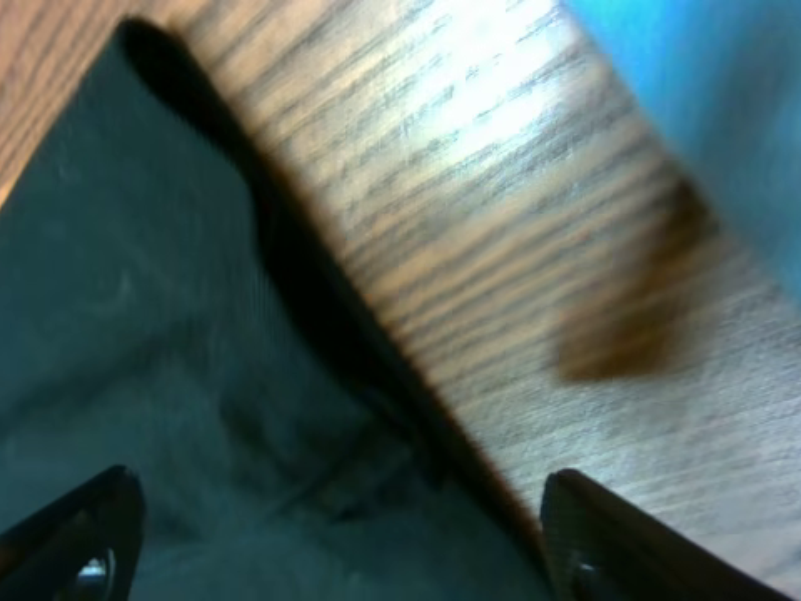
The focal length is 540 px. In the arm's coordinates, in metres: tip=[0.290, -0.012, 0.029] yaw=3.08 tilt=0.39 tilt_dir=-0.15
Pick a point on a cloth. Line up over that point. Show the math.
Cloth: at (751, 72)
Where the gripper would land: (375, 436)
Offset right in the image ≈ 0.047 m
Offset up in the image ≈ 0.069 m
Image right, in the arm's axes = (cos(yaw), sin(yaw)) = (cos(3.08), sin(3.08)) = (-0.998, 0.062)
Image up, in the arm's axes = (-sin(yaw), cos(yaw)) = (-0.062, -0.998)
Move = offset right × image right + offset up × image up = 0.047 × (-0.998, 0.062) + 0.069 × (-0.062, -0.998) = (-0.051, -0.066) m
New position = tip + move = (0.290, -0.012) + (-0.051, -0.066) = (0.239, -0.078) m
Length of the move = √((-0.051)² + (-0.066)²) = 0.083 m
Lined up before moving (within 0.02 m)? 0.083 ≥ 0.02, so no
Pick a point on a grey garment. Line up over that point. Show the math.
Grey garment: at (105, 351)
Where the gripper would land: (375, 436)
Offset right in the image ≈ -0.089 m
Offset up in the image ≈ -0.006 m, after correcting for the viewing angle (in raw pixels, the point is above the landing spot)
Image right, in the arm's axes = (cos(yaw), sin(yaw)) = (cos(3.08), sin(3.08)) = (-0.998, 0.062)
Image up, in the arm's axes = (-sin(yaw), cos(yaw)) = (-0.062, -0.998)
Move = offset right × image right + offset up × image up = -0.089 × (-0.998, 0.062) + (-0.006) × (-0.062, -0.998) = (0.089, 0.000) m
New position = tip + move = (0.290, -0.012) + (0.089, 0.000) = (0.379, -0.012) m
Length of the move = √(0.089² + 0.000²) = 0.089 m
Lined up before moving (within 0.02 m)? 0.089 ≥ 0.02, so no
